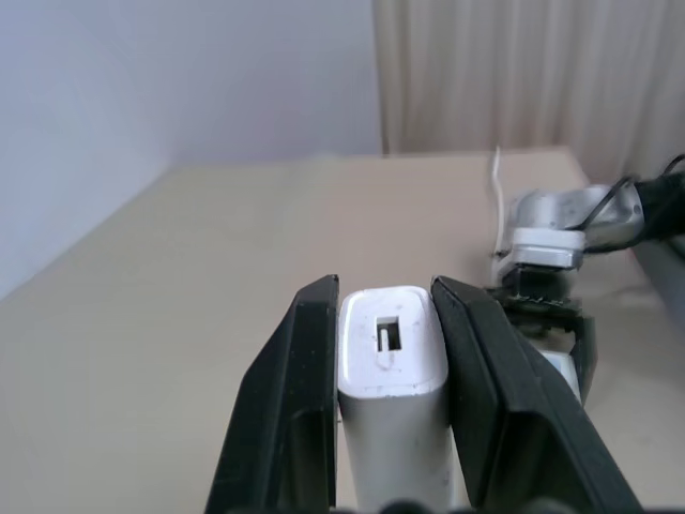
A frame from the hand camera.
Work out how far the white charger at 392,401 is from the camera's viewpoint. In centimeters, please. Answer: 7.3 cm
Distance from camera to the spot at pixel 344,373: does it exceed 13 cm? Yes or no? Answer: no
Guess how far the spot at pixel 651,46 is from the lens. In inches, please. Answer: 45.4 in
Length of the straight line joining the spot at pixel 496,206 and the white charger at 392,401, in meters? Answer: 0.554 m
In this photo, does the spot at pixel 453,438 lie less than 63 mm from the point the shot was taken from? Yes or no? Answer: no
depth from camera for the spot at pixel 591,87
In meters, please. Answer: 1.242 m
